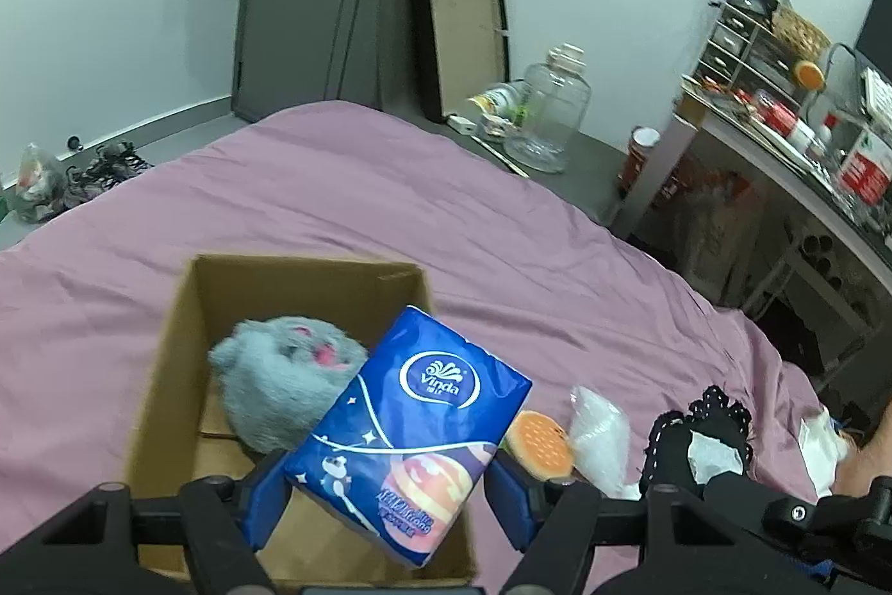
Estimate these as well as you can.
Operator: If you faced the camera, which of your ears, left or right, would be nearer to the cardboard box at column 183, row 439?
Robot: right
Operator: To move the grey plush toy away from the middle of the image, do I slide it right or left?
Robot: left
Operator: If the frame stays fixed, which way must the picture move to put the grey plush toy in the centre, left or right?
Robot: right
